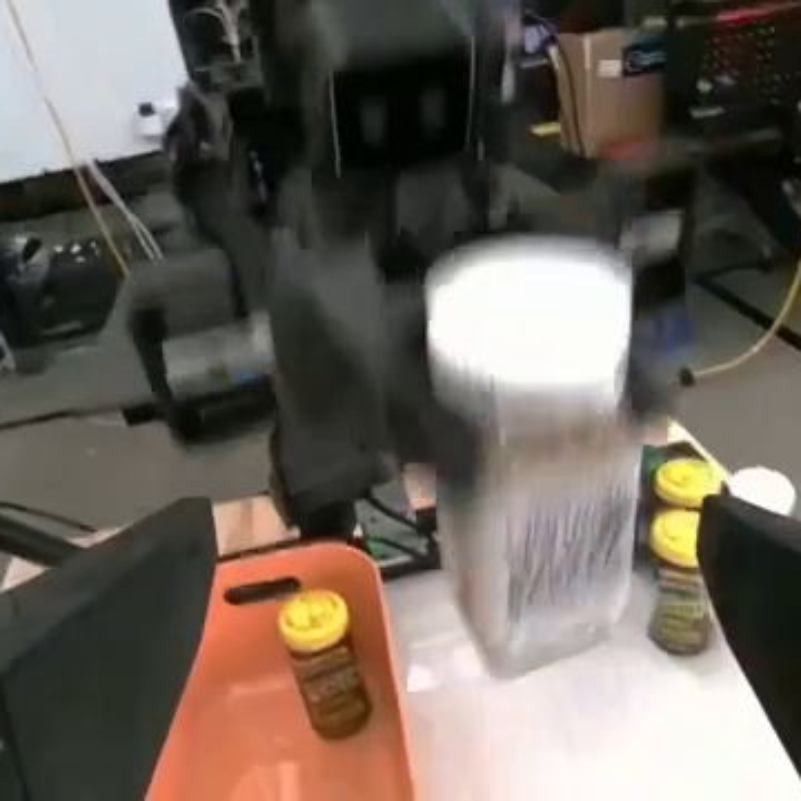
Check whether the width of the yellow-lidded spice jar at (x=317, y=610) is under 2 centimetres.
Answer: No.
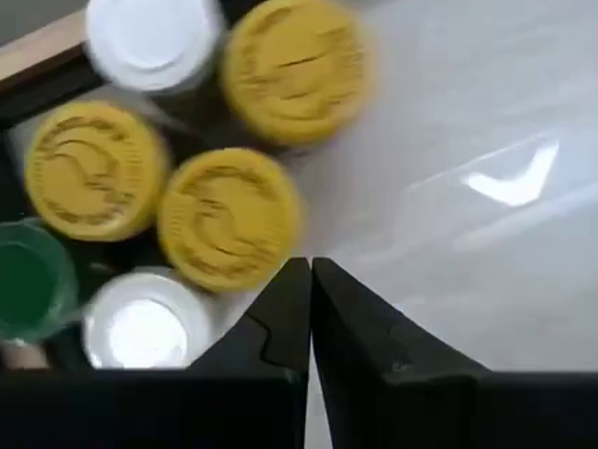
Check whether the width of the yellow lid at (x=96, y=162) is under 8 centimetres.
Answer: Yes.
